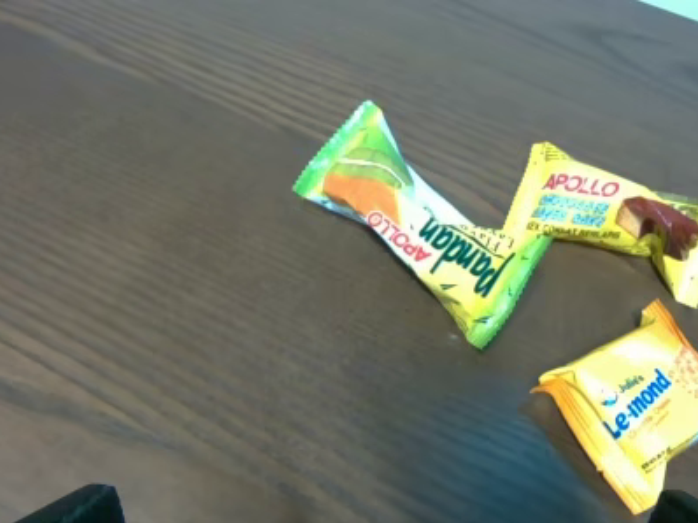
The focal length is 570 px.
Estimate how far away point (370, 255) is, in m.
0.27
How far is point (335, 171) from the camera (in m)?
0.27
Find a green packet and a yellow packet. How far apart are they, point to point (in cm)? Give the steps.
Green packet: at (472, 262), depth ~ 24.0 cm
Yellow packet: at (644, 397), depth ~ 21.8 cm
Difference across the image ~ 8.3 cm
Depth difference = 24.0 - 21.8 = 2.2 cm
Straight-line distance = sqrt(difference across the image**2 + depth difference**2) = sqrt(8.3**2 + 2.2**2) = 8.6 cm
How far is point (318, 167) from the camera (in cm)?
27.9
